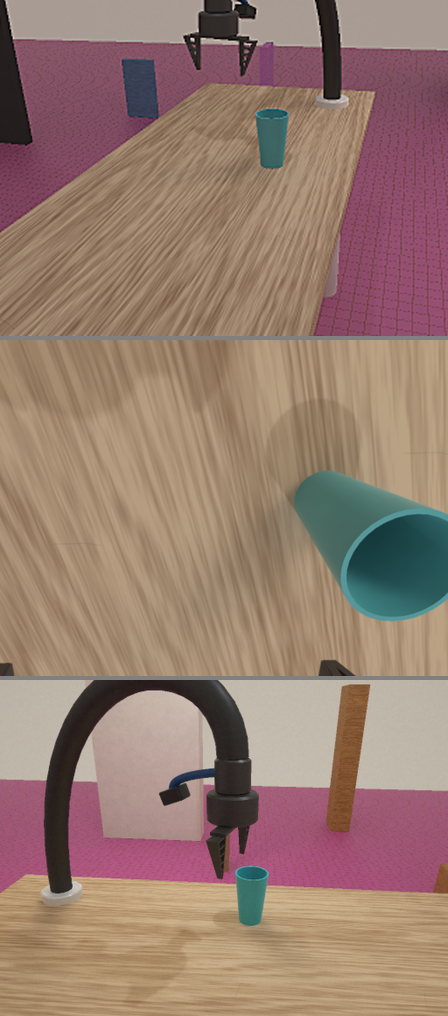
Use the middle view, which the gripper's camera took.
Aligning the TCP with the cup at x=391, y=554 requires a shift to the right.
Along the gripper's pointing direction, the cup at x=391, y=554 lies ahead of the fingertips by 0.114 m.
